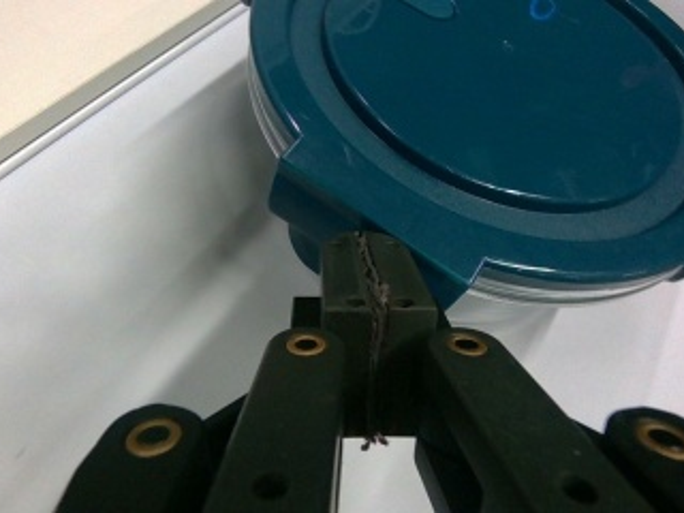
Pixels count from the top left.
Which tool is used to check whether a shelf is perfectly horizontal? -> A spirit level
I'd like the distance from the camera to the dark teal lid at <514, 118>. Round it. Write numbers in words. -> eleven centimetres
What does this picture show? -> A dark jointed gripper with brass-coloured rings touches the edge of a teal-lidded clear container on a white surface.
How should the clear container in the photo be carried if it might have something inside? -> Hold it firmly and keep it level
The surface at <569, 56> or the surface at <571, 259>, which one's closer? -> the surface at <571, 259>
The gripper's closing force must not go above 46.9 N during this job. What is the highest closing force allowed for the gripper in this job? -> 46.9 N
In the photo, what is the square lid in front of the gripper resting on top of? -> The lid is not square; it is rounded, and it sits on a clear container.
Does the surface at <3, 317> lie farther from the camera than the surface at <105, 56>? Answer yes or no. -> no
